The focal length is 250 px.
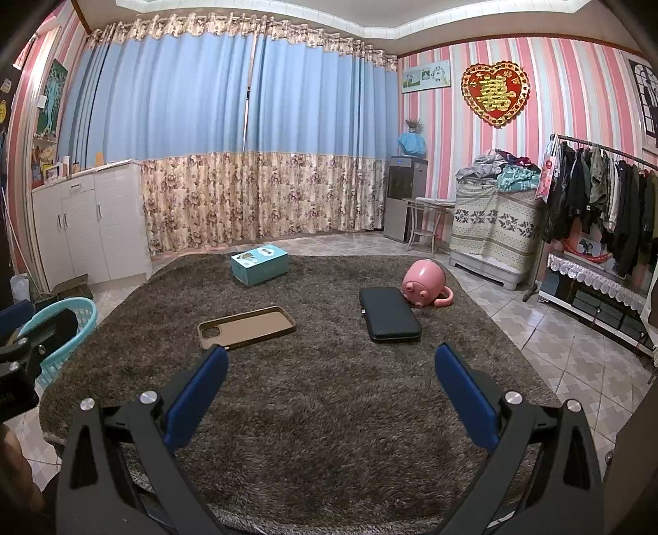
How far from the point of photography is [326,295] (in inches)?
19.20

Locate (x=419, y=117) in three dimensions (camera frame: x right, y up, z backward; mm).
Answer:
(1131, 1931, -2617)

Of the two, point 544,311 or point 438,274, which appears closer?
point 438,274

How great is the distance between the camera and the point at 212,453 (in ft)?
0.56

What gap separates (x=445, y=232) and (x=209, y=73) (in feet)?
9.80

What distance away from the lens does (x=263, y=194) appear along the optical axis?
2.44 m

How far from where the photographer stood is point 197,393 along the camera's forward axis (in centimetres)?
7.5

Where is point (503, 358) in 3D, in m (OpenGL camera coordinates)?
(0.260, -0.130, -0.298)

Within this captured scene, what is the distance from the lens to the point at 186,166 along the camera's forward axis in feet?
6.36

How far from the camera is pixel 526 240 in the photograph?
1.54 metres

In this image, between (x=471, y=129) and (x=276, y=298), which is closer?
(x=276, y=298)

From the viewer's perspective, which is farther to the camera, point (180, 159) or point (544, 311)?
point (180, 159)

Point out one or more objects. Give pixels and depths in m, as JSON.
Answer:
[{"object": "flat black case", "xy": [389, 315], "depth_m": 0.399}, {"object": "pink pig-shaped cup", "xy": [425, 283], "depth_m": 0.437}]

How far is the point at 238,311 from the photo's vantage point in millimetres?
417

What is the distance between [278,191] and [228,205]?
21.20 inches

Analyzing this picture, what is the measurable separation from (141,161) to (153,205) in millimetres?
441

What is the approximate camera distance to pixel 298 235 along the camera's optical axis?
281.4cm

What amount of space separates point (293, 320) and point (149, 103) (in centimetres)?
251.0
